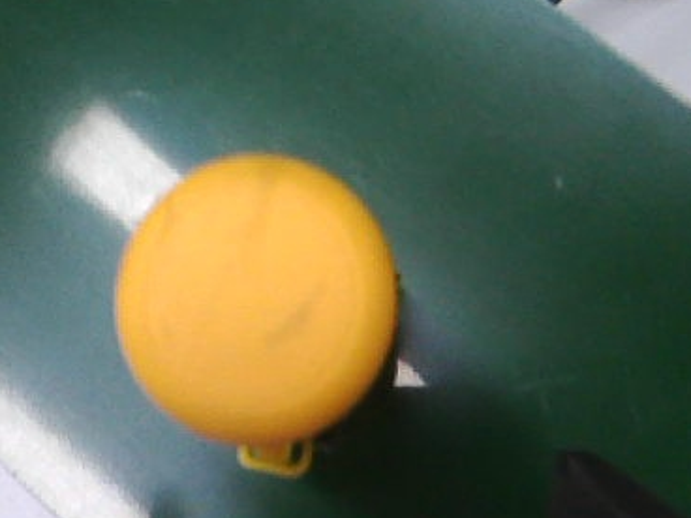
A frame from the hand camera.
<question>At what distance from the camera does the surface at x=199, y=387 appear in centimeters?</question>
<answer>Roughly 12 cm.</answer>
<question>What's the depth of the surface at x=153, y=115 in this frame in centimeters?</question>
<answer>Depth: 21 cm.</answer>
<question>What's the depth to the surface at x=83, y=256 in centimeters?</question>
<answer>Close to 20 cm.</answer>
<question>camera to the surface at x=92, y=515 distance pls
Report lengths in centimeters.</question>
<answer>Close to 19 cm.</answer>
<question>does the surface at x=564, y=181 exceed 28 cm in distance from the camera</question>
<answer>No.</answer>
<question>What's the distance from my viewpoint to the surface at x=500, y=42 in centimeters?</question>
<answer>The surface at x=500, y=42 sits about 20 cm away.</answer>
